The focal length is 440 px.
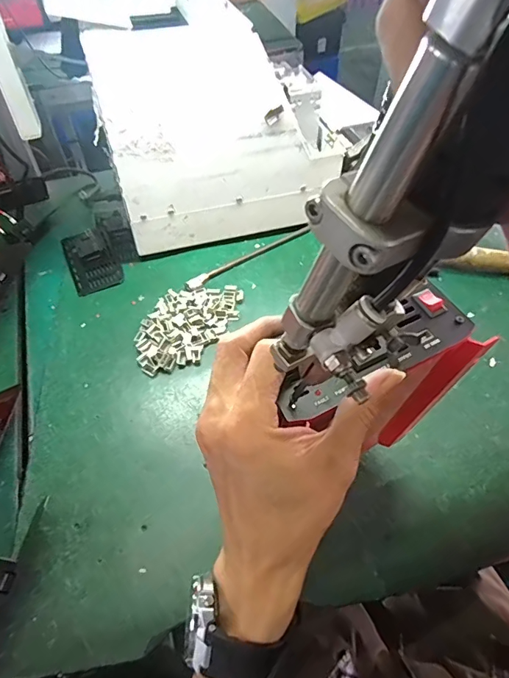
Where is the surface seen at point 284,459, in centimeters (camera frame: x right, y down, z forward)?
(1.5, 6.1, 22.1)

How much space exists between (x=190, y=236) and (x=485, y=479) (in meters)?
0.49

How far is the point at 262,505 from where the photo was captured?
225mm

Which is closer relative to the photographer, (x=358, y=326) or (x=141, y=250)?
(x=358, y=326)

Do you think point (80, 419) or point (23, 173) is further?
point (23, 173)

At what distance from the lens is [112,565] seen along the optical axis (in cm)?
40.6

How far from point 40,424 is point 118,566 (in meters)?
0.19

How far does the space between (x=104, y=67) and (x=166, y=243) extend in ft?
0.78

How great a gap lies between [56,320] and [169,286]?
6.31 inches

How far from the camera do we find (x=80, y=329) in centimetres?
58.1

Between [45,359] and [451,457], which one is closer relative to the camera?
[451,457]

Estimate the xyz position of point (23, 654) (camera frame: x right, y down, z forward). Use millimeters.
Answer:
(-193, 264, 364)

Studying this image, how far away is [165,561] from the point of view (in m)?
0.41

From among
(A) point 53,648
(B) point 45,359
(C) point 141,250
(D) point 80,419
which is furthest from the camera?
(C) point 141,250

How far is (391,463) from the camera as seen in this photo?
1.526 feet

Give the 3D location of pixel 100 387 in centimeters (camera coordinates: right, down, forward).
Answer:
(-18.6, 5.9, 52.5)

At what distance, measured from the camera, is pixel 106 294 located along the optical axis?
2.030 ft

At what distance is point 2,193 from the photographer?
2.303 ft

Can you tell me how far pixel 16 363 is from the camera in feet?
1.80

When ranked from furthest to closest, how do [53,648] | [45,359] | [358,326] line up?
1. [45,359]
2. [53,648]
3. [358,326]

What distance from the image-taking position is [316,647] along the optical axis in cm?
47.5

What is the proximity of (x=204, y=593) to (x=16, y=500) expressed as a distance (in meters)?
0.29

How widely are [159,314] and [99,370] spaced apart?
0.354ft
